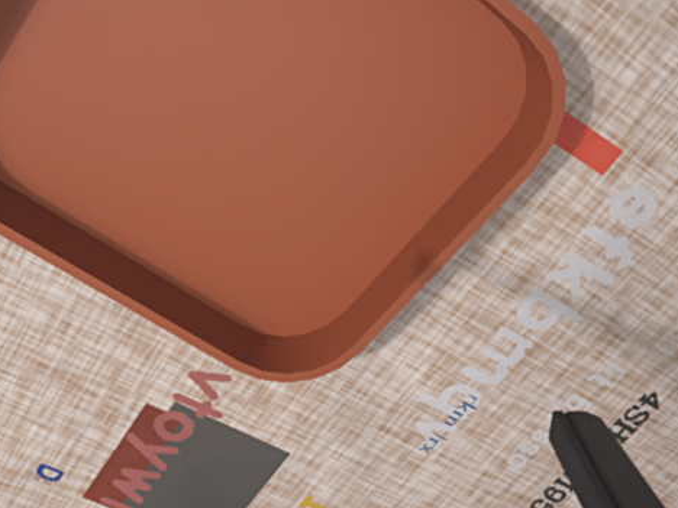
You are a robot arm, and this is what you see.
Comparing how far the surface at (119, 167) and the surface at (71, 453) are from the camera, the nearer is the surface at (119, 167).
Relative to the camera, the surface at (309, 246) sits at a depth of 292 mm.
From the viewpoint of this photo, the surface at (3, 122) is 254 mm away.
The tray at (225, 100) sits 259 mm from the camera.
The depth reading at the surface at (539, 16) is 260 mm.
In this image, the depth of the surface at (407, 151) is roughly 276 mm.
